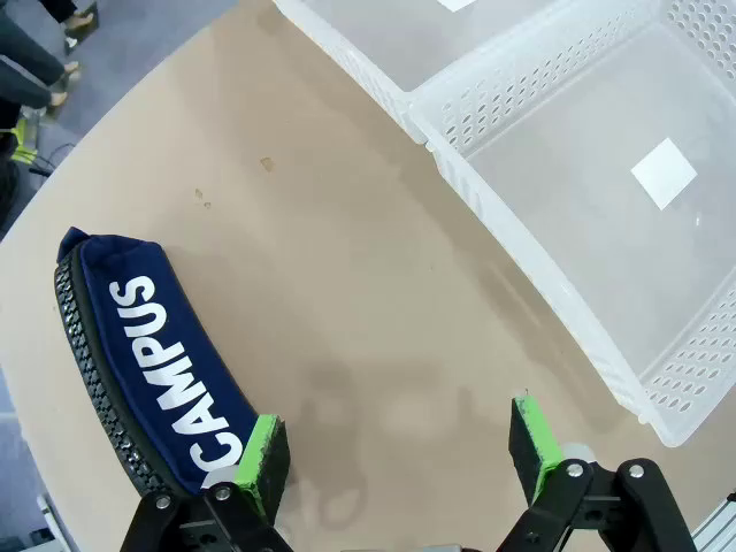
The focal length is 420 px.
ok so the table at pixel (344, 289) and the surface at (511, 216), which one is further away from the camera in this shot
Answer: the table at pixel (344, 289)
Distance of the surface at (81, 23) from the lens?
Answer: 64.3 inches
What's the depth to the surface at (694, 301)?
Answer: 8.5 inches
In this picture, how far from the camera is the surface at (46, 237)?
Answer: 13.0 inches
